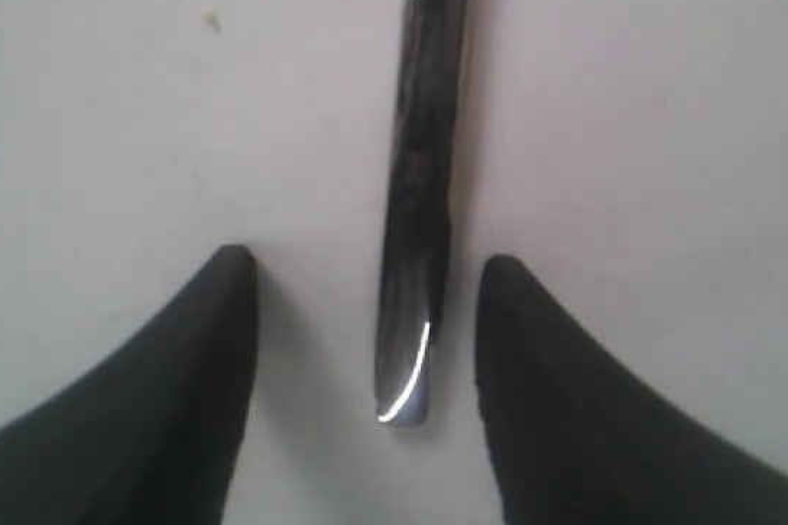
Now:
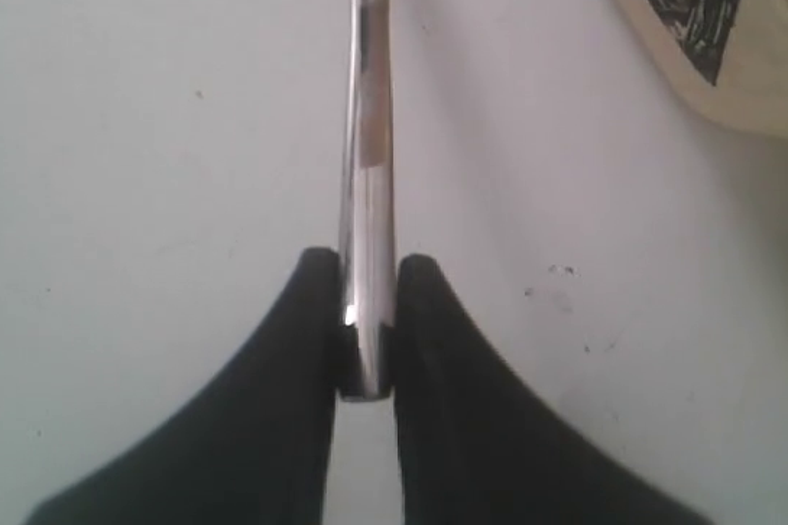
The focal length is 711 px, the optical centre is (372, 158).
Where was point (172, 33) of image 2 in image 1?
out of view
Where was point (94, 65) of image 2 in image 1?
out of view
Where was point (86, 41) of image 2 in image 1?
out of view
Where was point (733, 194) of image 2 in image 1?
out of view
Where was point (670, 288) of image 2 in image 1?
out of view
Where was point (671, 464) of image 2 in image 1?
out of view
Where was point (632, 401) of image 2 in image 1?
out of view
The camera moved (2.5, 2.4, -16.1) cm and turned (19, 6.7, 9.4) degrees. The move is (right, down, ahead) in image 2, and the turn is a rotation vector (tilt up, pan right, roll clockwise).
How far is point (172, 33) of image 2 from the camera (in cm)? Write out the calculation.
In image 1: out of view, so can't triangulate
Depth ≈ 26.9 cm
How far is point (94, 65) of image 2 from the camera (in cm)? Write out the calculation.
In image 1: out of view, so can't triangulate
Depth ≈ 26.5 cm
